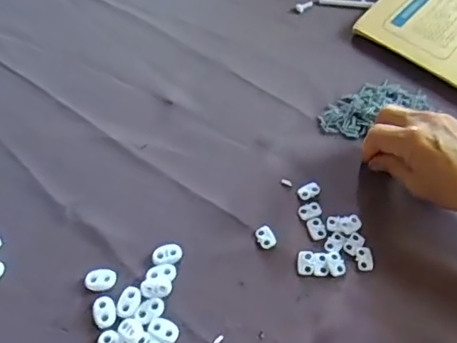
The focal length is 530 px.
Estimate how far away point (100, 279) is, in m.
0.399
